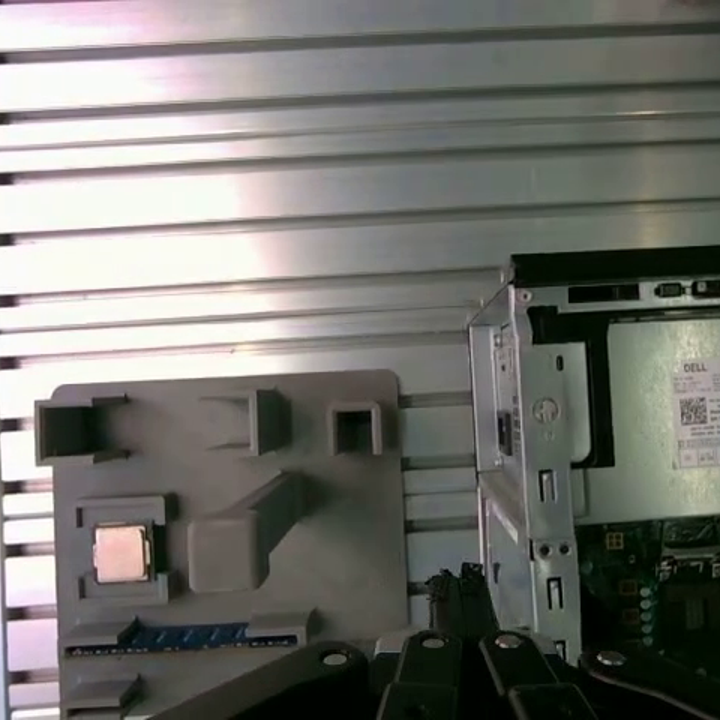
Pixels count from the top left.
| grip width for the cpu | 3.4 cm |
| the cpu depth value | 35.7 cm |
